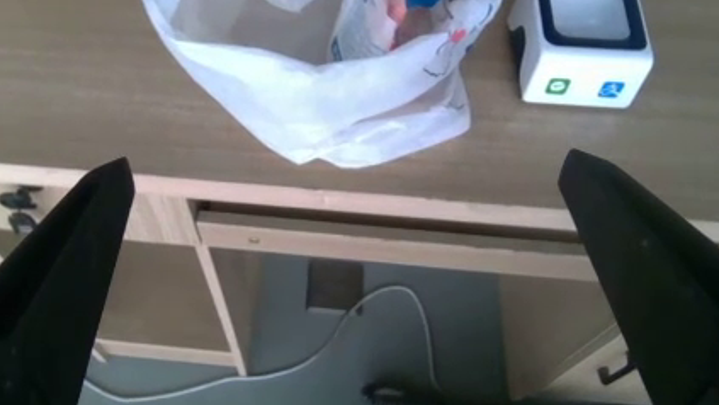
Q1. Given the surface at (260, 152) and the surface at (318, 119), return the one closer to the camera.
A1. the surface at (318, 119)

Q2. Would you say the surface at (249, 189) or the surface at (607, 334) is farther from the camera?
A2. the surface at (607, 334)

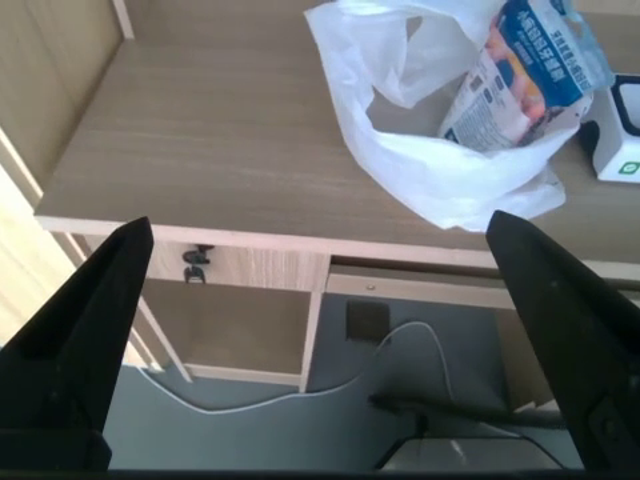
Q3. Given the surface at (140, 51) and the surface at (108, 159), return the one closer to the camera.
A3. the surface at (108, 159)

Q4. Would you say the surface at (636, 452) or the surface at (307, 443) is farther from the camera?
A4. the surface at (307, 443)

